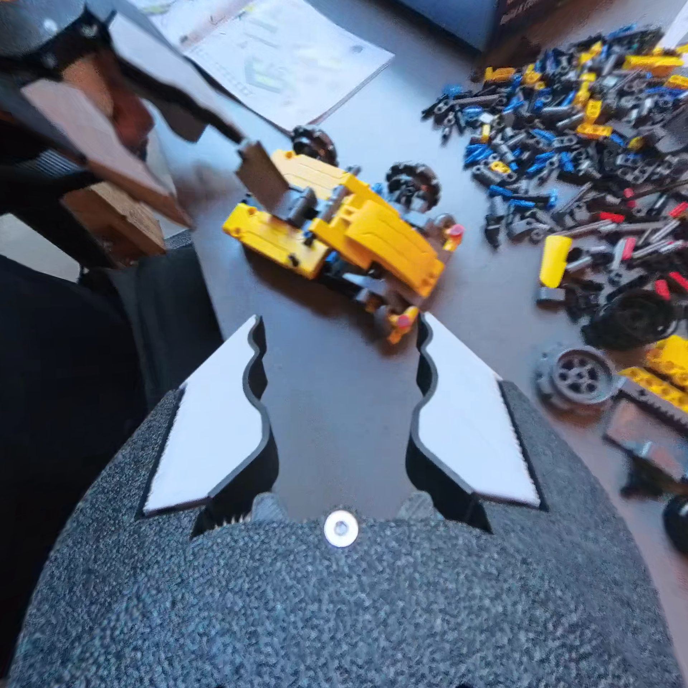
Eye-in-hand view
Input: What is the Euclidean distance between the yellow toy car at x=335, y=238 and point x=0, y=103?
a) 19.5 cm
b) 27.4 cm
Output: a
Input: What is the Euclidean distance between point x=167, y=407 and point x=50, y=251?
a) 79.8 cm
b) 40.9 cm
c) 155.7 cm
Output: c
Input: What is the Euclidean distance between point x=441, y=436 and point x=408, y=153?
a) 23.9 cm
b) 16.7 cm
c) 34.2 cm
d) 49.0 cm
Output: a
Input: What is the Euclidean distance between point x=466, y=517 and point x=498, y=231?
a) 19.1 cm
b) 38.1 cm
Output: a
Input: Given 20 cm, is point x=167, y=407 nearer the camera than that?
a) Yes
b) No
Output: a
